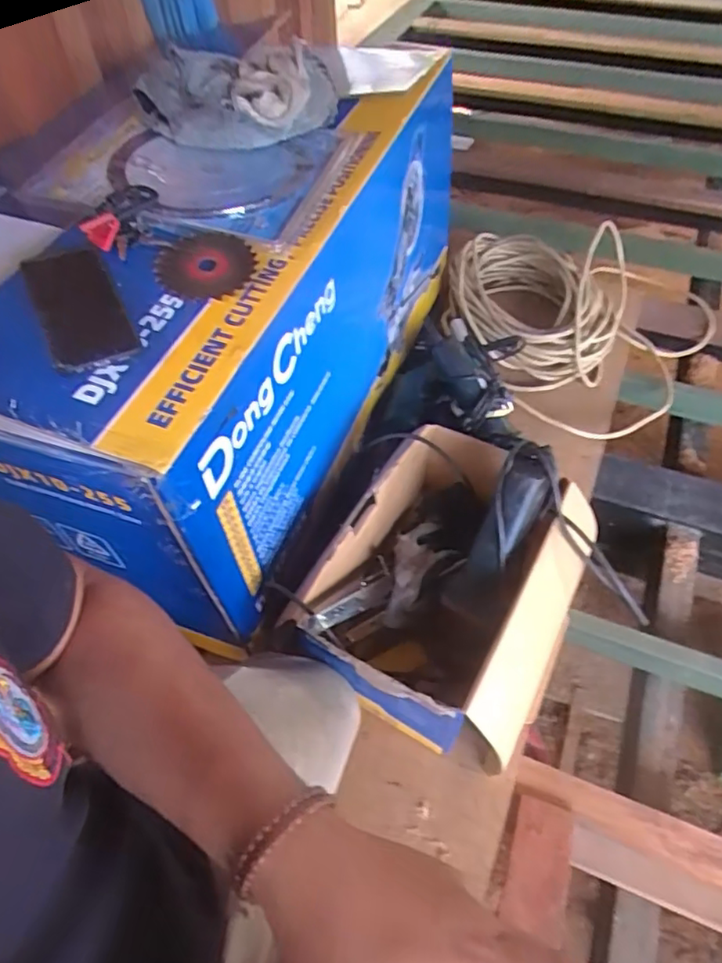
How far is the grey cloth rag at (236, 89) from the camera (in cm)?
79.6
